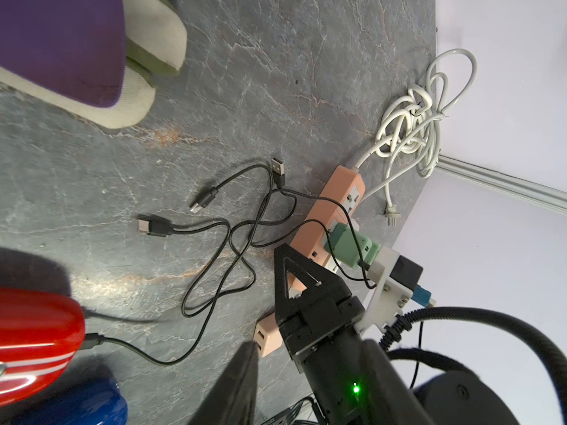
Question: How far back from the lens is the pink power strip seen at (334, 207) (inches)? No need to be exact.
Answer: 12 in

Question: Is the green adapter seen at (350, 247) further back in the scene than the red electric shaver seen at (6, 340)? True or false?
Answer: True

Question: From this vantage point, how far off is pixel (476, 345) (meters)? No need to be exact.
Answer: 0.62 m

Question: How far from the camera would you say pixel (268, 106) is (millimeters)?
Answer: 218 mm

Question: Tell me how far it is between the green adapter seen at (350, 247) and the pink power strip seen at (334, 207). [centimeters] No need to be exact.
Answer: 5 cm

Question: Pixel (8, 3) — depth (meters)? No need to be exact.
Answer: 0.10 m

